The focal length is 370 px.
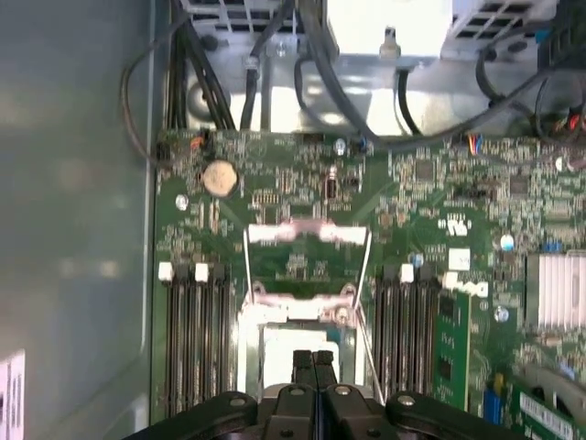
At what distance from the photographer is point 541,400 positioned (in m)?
0.177

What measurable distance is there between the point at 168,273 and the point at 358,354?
120 mm

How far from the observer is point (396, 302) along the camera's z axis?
0.705ft

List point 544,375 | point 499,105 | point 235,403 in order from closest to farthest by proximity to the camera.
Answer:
point 235,403 → point 544,375 → point 499,105

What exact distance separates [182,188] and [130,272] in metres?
0.058

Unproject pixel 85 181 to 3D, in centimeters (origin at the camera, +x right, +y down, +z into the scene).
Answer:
(-8.3, -1.7, 14.5)

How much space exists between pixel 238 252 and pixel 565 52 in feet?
0.621

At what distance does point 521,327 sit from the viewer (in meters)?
0.218

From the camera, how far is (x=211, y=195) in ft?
0.718

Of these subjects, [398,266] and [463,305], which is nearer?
[463,305]

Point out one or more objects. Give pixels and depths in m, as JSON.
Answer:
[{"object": "mobo", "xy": [276, 183], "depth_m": 0.219}]

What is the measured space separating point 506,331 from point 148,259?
0.219 meters

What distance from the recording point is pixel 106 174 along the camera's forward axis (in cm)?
16.5

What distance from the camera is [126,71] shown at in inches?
7.05

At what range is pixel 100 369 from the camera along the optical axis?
165 millimetres

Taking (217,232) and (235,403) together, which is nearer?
(235,403)

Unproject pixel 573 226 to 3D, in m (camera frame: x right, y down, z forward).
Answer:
(0.172, 0.002, 0.218)

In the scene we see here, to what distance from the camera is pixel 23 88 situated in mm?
106
